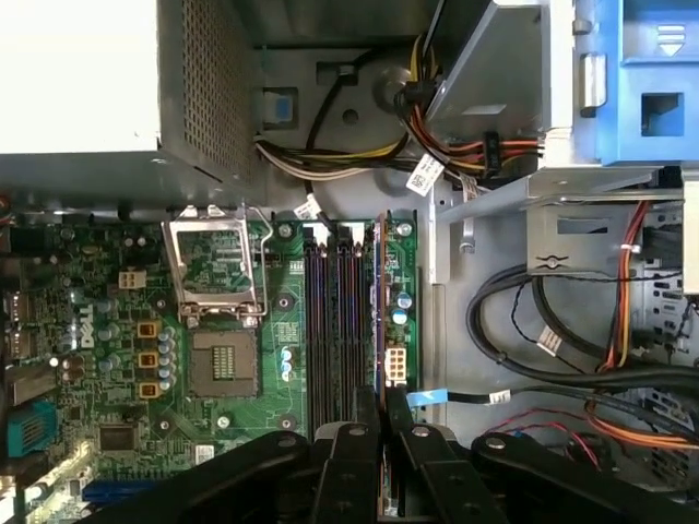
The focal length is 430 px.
Prompt: How much distance lies between the point at <379, 118> and the point at <110, 471>, point to point (mm)? Roughly is fine.
Response: 277mm

Prompt: Is the point at <364, 209> more than 100mm from where the picture was taken? (yes/no)
Response: yes

Prompt: quick q: the point at <110, 471> under 600mm from the cam? (yes/no)
Response: yes

Prompt: Has the point at <196, 297> got more than 100mm of space between it and the camera? (yes/no)
Response: yes

Prompt: Which is closer to the camera if you compare the point at <461, 405> and the point at <665, 129>?
Response: the point at <665, 129>

Prompt: What's the camera's distance to the point at <379, 118> (mm)? Roughly is fine.
Response: 269mm

